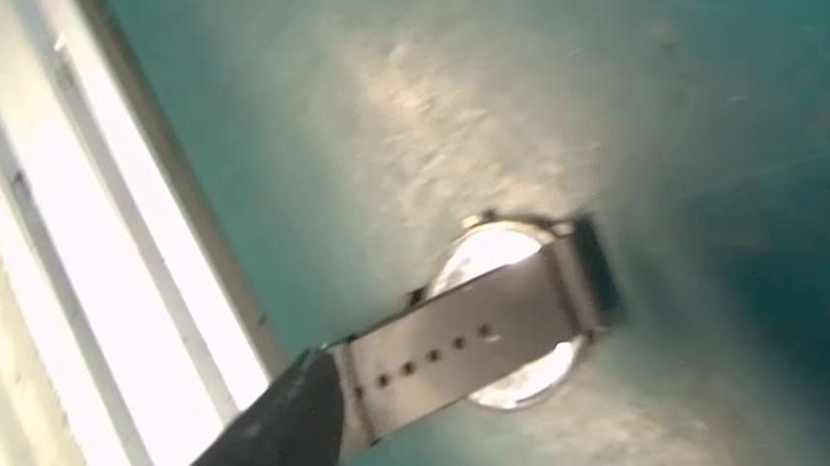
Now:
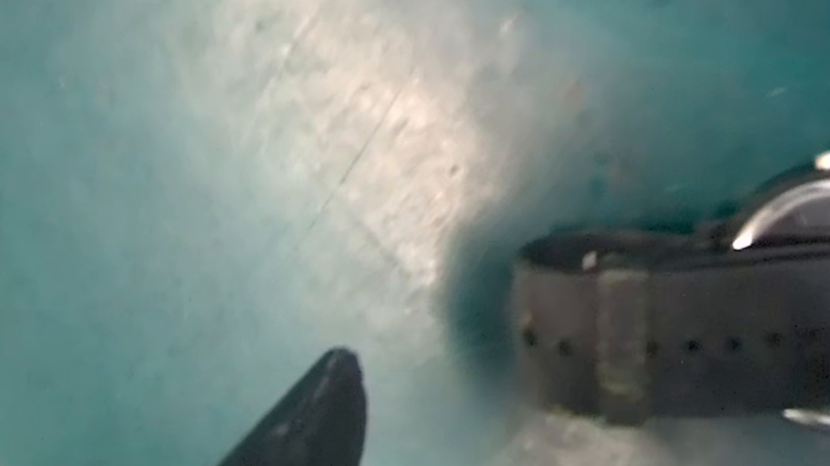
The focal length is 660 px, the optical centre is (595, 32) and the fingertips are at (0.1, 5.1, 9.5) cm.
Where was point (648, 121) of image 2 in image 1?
[714, 50]
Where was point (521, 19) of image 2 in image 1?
out of view
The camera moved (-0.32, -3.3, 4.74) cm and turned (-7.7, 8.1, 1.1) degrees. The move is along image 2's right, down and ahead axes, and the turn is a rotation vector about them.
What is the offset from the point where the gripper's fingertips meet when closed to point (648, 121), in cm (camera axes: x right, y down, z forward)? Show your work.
Same point in image 1: (714, 50)
Lens distortion: small
Corrected for the turn = (714, 50) rotated by (7.7, -8.1, -1.1) degrees = (619, -40)
Parallax in y = -40 - 121 = -161 px
Pixels from centre = -40 - 32 = -72 px
Depth = (focal length * move down - pixels from centre * move ahead) / parallax = (660 * (-3.3) - (-72) * 4.74) / (-161) = (-2178 - (-341.28)) / (-161) = -1836.72 / (-161) = 11.4 cm
Right of the camera = (x - centre x) * depth / focal length = (648 - 595) * 11.4 / 660 = 0.9 cm
Down from the camera = (y - centre y) * depth / focal length = (121 - 32) * 11.4 / 660 = 1.5 cm
From the fingertips = (right, down, depth) - fingertips = (0.9, 1.5, 11.4) - (0.1, 5.1, 9.5) = (0.8, -3.6, 1.9) cm
Between the fingers? no
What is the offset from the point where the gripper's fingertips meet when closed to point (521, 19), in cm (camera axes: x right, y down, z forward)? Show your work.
Same point in image 1: out of view, so can't triangulate
Estimated depth ≈ 12.0 cm
Right of the camera = (x - centre x) * depth / focal length = (521 - 595) * 12.0 / 660 = -1.3 cm
Down from the camera = (y - centre y) * depth / focal length = (19 - 32) * 12.0 / 660 = -0.2 cm
From the fingertips = (right, down, depth) - fingertips = (-1.3, -0.2, 12.0) - (0.1, 5.1, 9.5) = (-1.4, -5.3, 2.5) cm
Between the fingers? no
